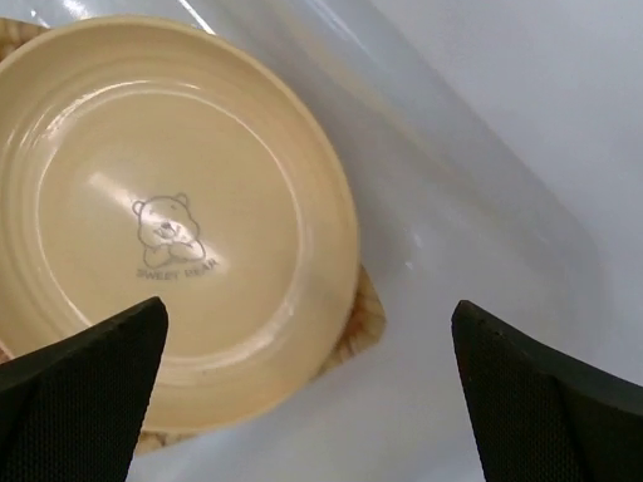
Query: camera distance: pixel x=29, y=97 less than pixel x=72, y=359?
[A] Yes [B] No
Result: B
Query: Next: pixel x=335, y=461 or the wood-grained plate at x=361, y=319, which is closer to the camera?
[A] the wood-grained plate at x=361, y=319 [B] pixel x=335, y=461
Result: A
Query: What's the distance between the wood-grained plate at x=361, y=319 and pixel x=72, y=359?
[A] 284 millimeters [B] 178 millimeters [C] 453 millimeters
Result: B
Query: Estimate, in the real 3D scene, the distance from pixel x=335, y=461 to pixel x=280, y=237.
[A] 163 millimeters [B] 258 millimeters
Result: A
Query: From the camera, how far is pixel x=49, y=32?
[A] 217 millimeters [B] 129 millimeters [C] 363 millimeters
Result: A
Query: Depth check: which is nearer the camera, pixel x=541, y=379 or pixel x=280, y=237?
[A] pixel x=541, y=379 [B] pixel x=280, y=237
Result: A
